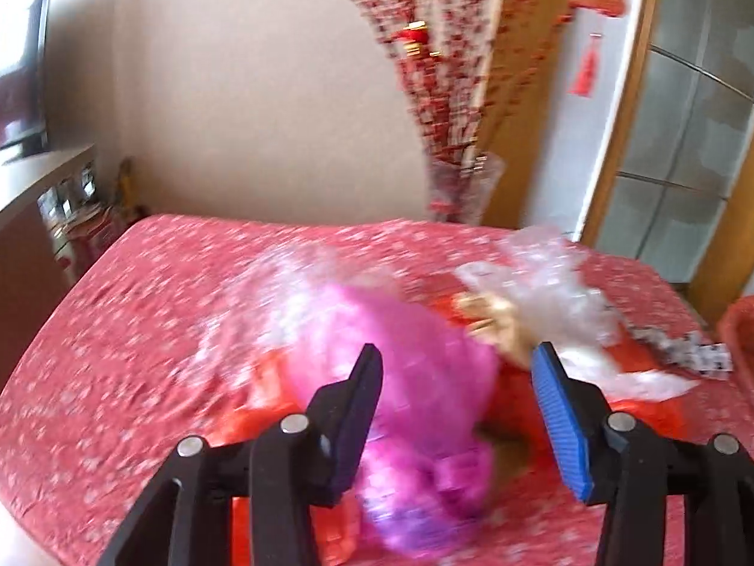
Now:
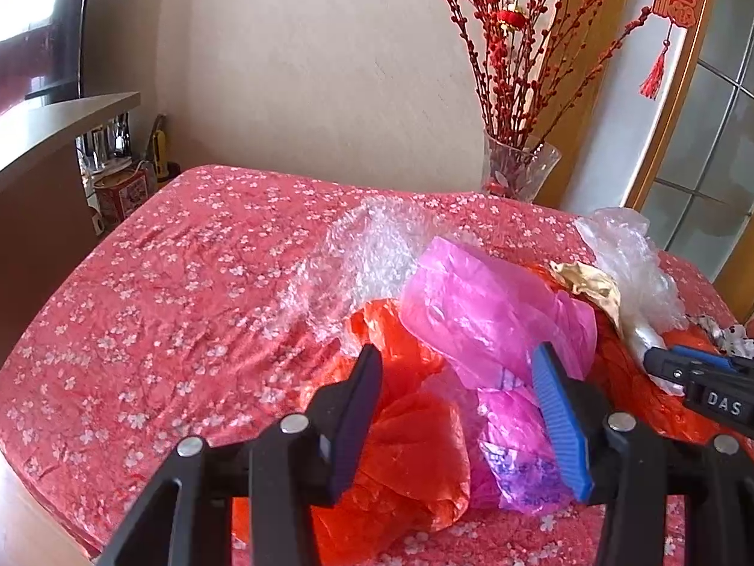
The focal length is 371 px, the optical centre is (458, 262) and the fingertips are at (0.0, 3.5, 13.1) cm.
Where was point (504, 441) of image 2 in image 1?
[382, 487]
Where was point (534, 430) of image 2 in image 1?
[409, 476]
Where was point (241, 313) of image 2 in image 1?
[171, 364]
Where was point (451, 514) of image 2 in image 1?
[342, 553]
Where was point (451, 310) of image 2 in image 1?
[331, 359]
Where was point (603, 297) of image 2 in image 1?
[504, 330]
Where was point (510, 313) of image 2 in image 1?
[387, 360]
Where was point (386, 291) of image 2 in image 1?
[289, 338]
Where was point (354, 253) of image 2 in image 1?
[260, 303]
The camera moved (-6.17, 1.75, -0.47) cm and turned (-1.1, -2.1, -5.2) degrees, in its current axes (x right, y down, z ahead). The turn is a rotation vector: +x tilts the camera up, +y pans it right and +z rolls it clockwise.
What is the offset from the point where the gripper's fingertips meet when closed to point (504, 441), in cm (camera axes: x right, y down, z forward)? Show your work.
Same point in image 1: (382, 487)
Lens distortion: too large to triangulate
Depth by eye ≈ 15.5 cm
Right of the camera ≈ 2.1 cm
Down from the camera ≈ 8.2 cm
Offset = (right, down, depth) - fingertips = (2.1, 8.2, 15.5) - (0.0, 3.5, 13.1) = (2.1, 4.7, 2.4) cm
Is that point where the fingertips would close? no
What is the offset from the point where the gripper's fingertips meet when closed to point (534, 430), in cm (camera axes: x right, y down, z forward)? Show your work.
Same point in image 1: (409, 476)
Lens distortion: too large to triangulate
Depth by eye ≈ 15.5 cm
Right of the camera ≈ 3.5 cm
Down from the camera ≈ 7.7 cm
Offset = (right, down, depth) - fingertips = (3.5, 7.7, 15.5) - (0.0, 3.5, 13.1) = (3.5, 4.2, 2.4) cm
Is that point where the fingertips would close? no
